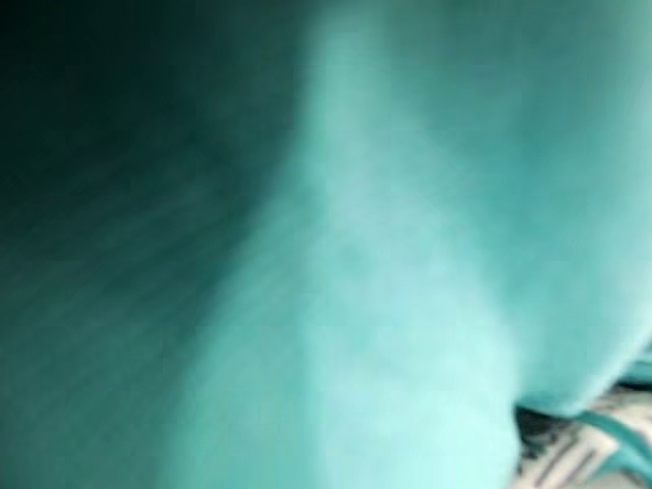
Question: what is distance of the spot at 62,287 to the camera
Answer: 58 millimeters

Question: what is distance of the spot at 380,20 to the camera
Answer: 65 millimeters

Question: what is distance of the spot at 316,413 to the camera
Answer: 76 millimeters

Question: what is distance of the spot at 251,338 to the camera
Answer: 71 millimeters

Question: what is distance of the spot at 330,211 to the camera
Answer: 75 millimeters

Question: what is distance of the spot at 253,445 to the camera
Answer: 69 millimeters

